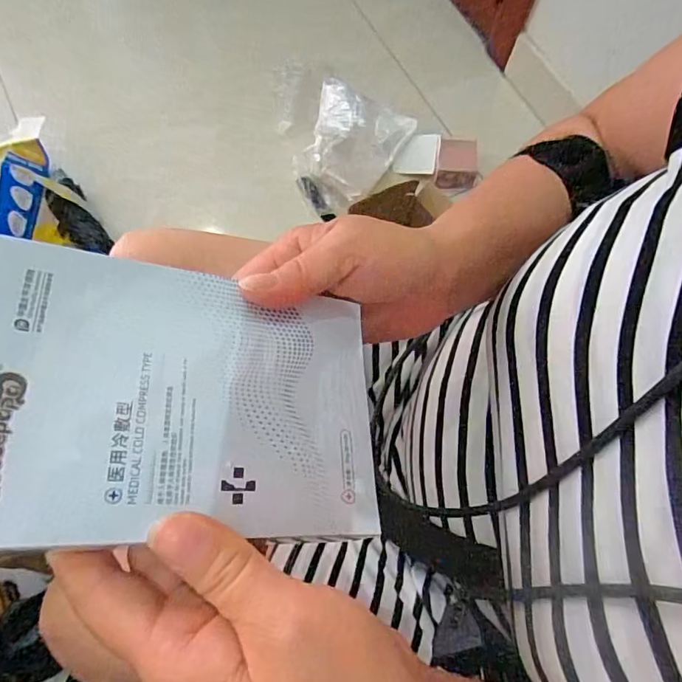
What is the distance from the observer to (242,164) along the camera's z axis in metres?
0.99

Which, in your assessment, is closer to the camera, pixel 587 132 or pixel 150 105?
pixel 587 132

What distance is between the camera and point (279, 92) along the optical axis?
3.512 ft

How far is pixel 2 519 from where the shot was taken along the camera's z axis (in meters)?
0.16

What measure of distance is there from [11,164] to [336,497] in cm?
93.8

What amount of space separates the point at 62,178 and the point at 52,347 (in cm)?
90.0

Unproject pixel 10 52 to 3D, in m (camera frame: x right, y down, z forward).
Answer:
(-0.775, -0.678, 1.155)

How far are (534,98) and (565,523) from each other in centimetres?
115.5

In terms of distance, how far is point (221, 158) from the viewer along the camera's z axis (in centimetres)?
99.5

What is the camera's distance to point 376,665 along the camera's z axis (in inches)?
6.26

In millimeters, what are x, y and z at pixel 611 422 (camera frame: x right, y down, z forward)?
(112, 34, 203)

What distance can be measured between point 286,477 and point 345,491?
2.8 centimetres

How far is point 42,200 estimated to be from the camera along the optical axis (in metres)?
0.89

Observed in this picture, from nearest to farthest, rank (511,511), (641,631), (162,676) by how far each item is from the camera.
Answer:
1. (162,676)
2. (641,631)
3. (511,511)

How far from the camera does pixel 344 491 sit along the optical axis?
211mm

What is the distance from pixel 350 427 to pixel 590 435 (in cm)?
10.4

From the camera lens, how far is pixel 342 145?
91.7cm

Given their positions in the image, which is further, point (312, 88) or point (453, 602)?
point (312, 88)

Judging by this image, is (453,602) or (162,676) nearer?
(162,676)

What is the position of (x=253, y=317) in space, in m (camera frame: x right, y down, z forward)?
(-0.041, -0.011, 0.230)

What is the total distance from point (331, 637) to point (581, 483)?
124mm

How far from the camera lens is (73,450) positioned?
17.4 cm

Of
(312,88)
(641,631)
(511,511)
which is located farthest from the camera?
(312,88)
